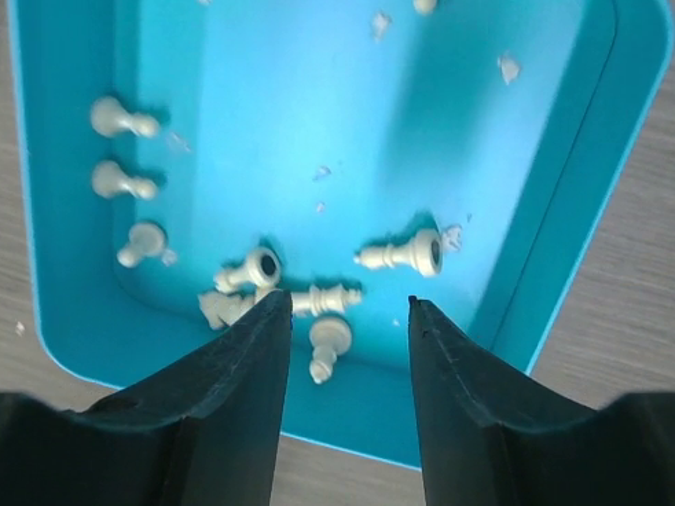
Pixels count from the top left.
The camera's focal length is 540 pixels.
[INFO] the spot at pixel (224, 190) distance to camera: 9.2 inches
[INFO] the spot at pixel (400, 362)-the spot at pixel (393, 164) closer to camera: the spot at pixel (393, 164)
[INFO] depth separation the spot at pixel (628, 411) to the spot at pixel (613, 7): 5.4 inches
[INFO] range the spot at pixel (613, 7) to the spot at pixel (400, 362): 6.7 inches
